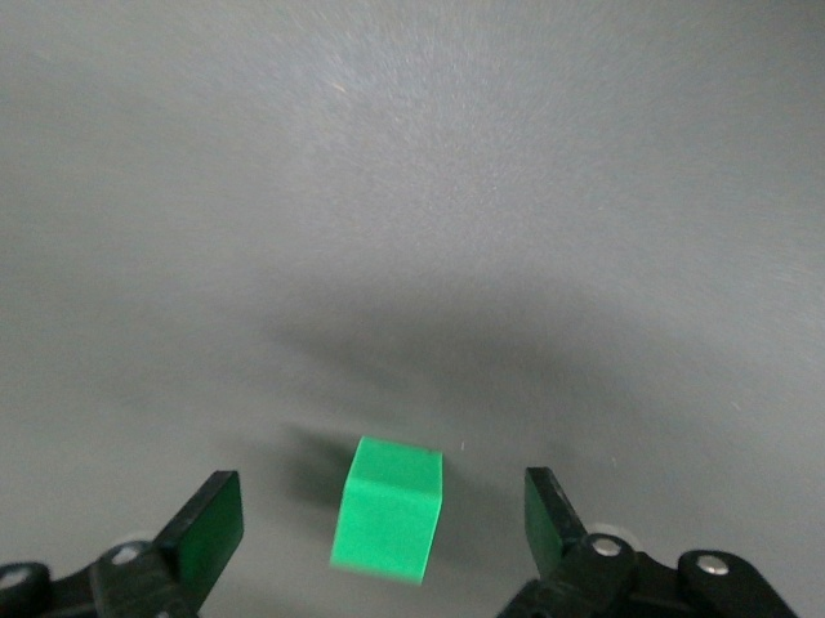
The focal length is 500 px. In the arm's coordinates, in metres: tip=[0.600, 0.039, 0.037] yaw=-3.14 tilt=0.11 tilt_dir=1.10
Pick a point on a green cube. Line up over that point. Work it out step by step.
Green cube: pixel (387, 510)
Spot straight below the gripper: (386, 496)
Error right in the picture ≈ 0.001 m
Error up in the picture ≈ -0.005 m
Picture right, in the arm's axes = (cos(yaw), sin(yaw)) = (cos(-3.14), sin(-3.14)) = (-1.000, -0.002)
Picture up, in the arm's axes = (-sin(yaw), cos(yaw)) = (0.002, -1.000)
Move = error right · picture right + error up · picture up = 0.001 · (-1.000, -0.002) + (-0.005) · (0.002, -1.000) = (-0.001, 0.005) m
New position = tip + move = (0.600, 0.039) + (-0.001, 0.005) = (0.599, 0.044) m
Length of the move = √((-0.001)² + 0.005²) = 0.005 m
Lined up before the move (within 0.02 m)? 0.005 < 0.02, so yes
